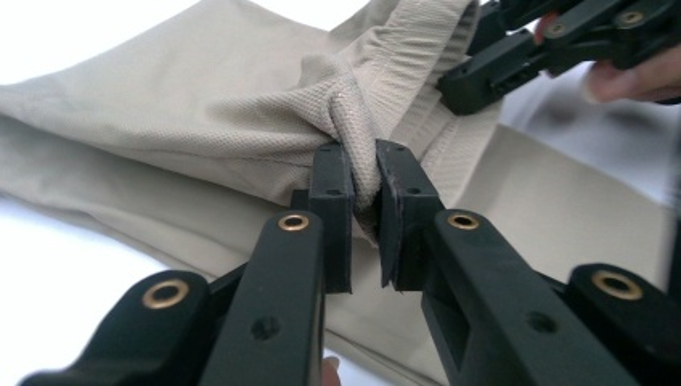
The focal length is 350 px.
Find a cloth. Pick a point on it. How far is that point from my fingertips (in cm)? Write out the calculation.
Where the fingertips would meet: pixel (356, 178), depth: about 10.8 cm
Cloth: pixel (161, 139), depth: about 12.6 cm
Ahead = object depth - fingertip depth = 12.6 - 10.8 = 1.8 cm
Right of the fingertips: about -7.0 cm
Down from the fingertips: about -1.5 cm
Total distance = sqrt(ahead^2 + right^2 + down^2) = sqrt(1.8^2 + (-7.0)^2 + (-1.5)^2) = 7.4 cm
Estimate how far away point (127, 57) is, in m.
0.206
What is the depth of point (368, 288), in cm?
14.8
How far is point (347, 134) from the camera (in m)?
0.106
